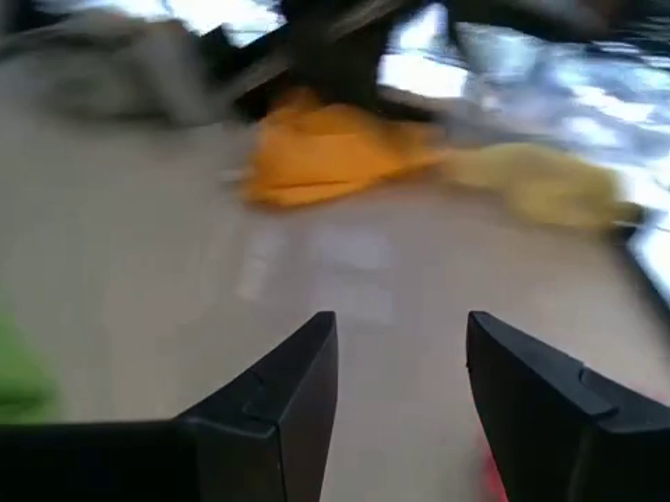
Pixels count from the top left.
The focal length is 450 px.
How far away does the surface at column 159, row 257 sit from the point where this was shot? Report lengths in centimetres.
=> 35.0 cm
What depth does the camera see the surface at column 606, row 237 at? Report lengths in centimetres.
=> 53.6 cm
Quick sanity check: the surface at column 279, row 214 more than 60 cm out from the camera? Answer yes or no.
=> no
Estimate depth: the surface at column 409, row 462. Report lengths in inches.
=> 10.9 in
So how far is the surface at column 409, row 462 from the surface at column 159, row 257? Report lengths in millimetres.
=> 230 mm
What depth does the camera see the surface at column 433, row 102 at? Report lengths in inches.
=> 26.3 in
